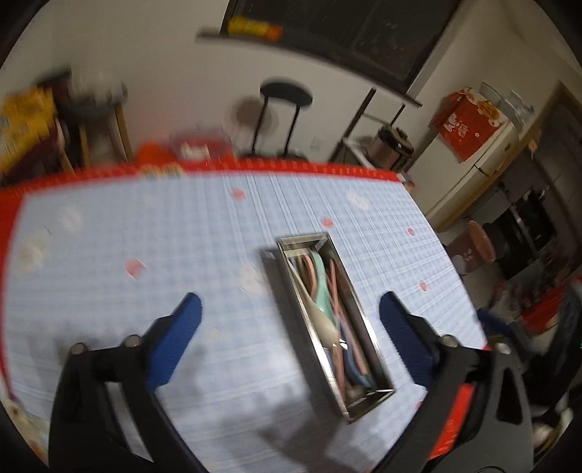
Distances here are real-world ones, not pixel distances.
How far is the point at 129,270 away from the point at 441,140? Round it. Estimated: 208 cm.
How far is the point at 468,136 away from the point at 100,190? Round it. Estimated: 206 cm.
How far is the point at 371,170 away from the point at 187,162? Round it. Estimated: 53 cm.
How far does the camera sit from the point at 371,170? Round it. 65 cm.
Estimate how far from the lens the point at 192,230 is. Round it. It's roughly 33 cm from the lens.
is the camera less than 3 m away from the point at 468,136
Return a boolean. True
